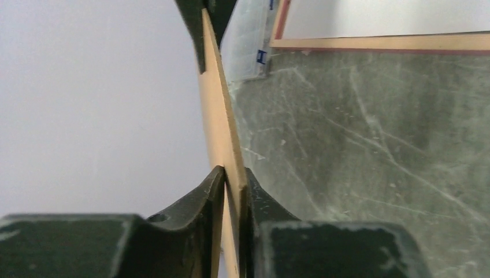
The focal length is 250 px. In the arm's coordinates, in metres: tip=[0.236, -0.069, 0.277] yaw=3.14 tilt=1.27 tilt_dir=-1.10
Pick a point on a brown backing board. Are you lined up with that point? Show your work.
Brown backing board: pixel (472, 43)
Going straight down, the gripper lands at: (425, 173)
Offset right in the picture ≈ 0.055 m
Offset up in the picture ≈ 0.140 m
Picture right, in the arm's axes = (cos(yaw), sin(yaw)) = (cos(3.14), sin(3.14)) = (-1.000, 0.002)
Picture up, in the arm's axes = (-sin(yaw), cos(yaw)) = (-0.002, -1.000)
Move = offset right × picture right + offset up × picture up = 0.055 × (-1.000, 0.002) + 0.140 × (-0.002, -1.000) = (-0.055, -0.140) m
New position = tip + move = (0.236, -0.069) + (-0.055, -0.140) = (0.181, -0.209) m
Distance to move = √((-0.055)² + (-0.140)²) = 0.150 m
Lined up (within 0.02 m)? 0.150 ≥ 0.02, so no
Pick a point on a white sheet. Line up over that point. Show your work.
White sheet: pixel (320, 18)
Going straight down, the gripper lands at: (425, 173)
Offset right in the picture ≈ -0.140 m
Offset up in the picture ≈ 0.274 m
Picture right, in the arm's axes = (cos(yaw), sin(yaw)) = (cos(3.14), sin(3.14)) = (-1.000, 0.002)
Picture up, in the arm's axes = (-sin(yaw), cos(yaw)) = (-0.002, -1.000)
Move = offset right × picture right + offset up × picture up = -0.140 × (-1.000, 0.002) + 0.274 × (-0.002, -1.000) = (0.139, -0.274) m
New position = tip + move = (0.236, -0.069) + (0.139, -0.274) = (0.375, -0.343) m
Distance to move = √(0.139² + (-0.274)²) = 0.307 m
Lined up before the move (within 0.02 m)? 0.307 ≥ 0.02, so no
